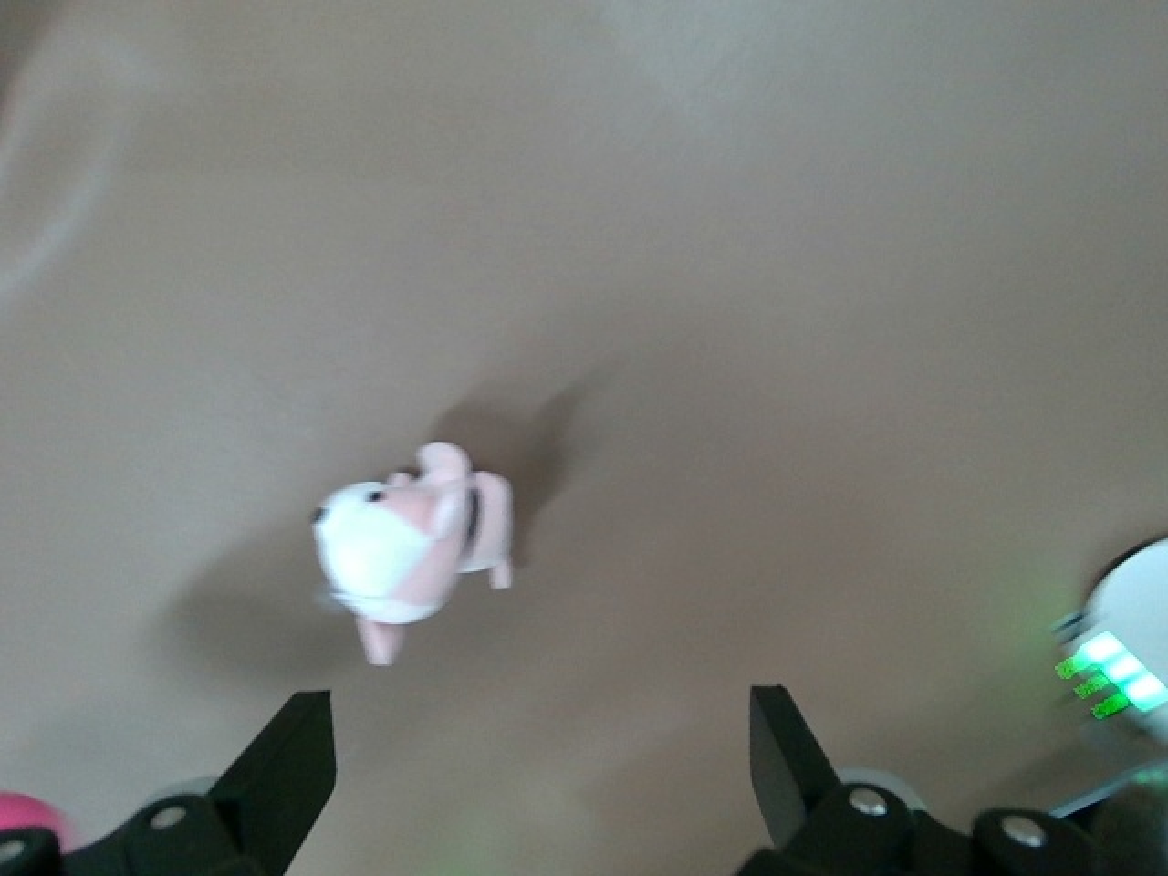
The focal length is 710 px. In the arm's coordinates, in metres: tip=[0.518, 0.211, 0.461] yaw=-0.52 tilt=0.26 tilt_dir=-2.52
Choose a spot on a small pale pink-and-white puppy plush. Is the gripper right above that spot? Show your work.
Small pale pink-and-white puppy plush: at (398, 539)
Where the gripper would land: (629, 324)
Offset right in the image ≈ -0.158 m
Offset up in the image ≈ -0.129 m
Image right, in the arm's axes = (cos(yaw), sin(yaw)) = (cos(-0.52), sin(-0.52)) = (0.868, -0.497)
Image up, in the arm's axes = (-sin(yaw), cos(yaw)) = (0.497, 0.868)
Move = offset right × image right + offset up × image up = -0.158 × (0.868, -0.497) + (-0.129) × (0.497, 0.868) = (-0.201, -0.033) m
New position = tip + move = (0.518, 0.211) + (-0.201, -0.033) = (0.317, 0.178) m
Distance to move = √((-0.201)² + (-0.033)²) = 0.204 m
Lined up (within 0.02 m)? 0.204 ≥ 0.02, so no
